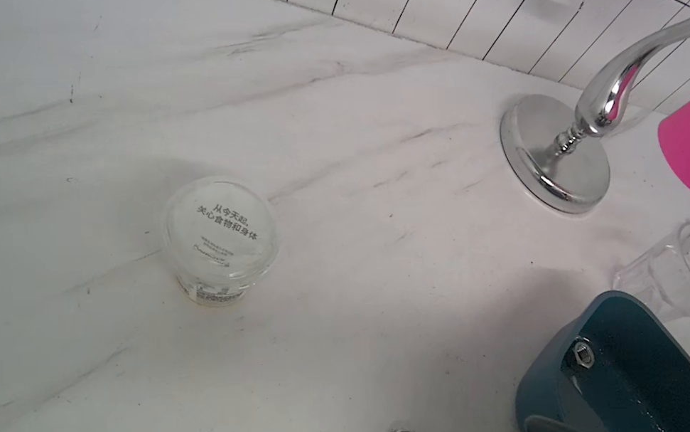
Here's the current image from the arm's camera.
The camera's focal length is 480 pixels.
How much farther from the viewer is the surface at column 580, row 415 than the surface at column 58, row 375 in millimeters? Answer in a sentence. Measured from the camera, the surface at column 580, row 415 sits behind the surface at column 58, row 375 by 114 millimeters.
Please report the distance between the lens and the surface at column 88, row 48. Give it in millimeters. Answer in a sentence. The camera sees the surface at column 88, row 48 at a depth of 402 millimeters.
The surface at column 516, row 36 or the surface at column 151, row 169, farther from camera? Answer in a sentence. When the surface at column 516, row 36 and the surface at column 151, row 169 are compared by camera distance, the farther is the surface at column 516, row 36.
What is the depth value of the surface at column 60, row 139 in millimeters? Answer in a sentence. Seen from the camera, the surface at column 60, row 139 lies at a depth of 354 millimeters.
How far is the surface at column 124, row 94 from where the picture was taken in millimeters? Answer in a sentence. Looking through the camera, the surface at column 124, row 94 is about 393 millimeters away.
